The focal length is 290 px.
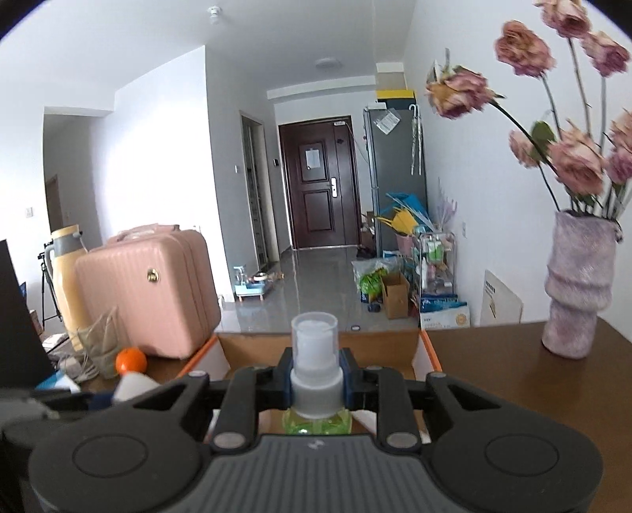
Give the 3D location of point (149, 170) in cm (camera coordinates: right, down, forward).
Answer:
(-181.5, -124.6, 262.9)

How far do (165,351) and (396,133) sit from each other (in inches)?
113.19

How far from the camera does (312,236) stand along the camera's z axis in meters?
4.932

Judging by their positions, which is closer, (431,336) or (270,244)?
(431,336)

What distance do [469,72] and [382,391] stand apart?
32.6 cm

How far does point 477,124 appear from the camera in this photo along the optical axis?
3.804ft

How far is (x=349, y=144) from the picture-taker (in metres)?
4.301

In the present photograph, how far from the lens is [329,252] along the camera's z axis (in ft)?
15.136

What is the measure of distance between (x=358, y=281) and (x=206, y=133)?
6.805ft

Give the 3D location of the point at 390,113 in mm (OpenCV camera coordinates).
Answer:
(734, -1723, 2526)

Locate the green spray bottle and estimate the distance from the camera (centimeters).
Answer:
(316, 379), 10.1 centimeters

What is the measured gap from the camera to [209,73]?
226.5cm

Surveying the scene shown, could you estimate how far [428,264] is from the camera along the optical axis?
6.262ft

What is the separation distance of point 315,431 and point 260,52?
371.8 cm

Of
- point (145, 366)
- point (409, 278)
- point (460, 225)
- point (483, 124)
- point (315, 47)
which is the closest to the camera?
point (145, 366)

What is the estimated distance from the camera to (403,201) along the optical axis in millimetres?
2430

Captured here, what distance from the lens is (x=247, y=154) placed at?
11.301 ft

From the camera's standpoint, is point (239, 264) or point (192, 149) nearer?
point (192, 149)
